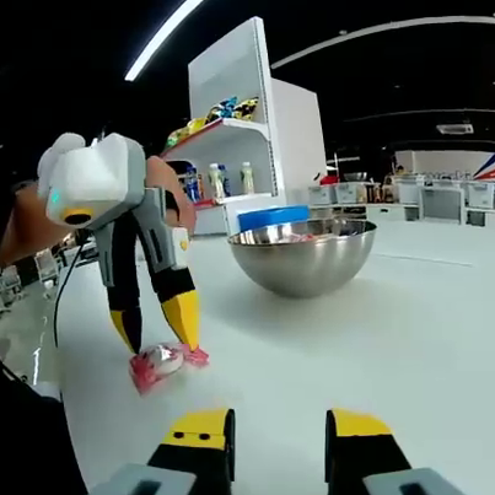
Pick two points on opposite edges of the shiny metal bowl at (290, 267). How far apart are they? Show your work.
Actual span ≈ 15.5 cm
Opposite edges: (242, 268), (370, 250)
Apparent span = √((370 - 242)² + (268 - 250)²) = 129 px
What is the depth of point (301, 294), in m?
0.313
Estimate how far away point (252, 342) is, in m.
0.261
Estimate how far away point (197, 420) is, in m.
0.091
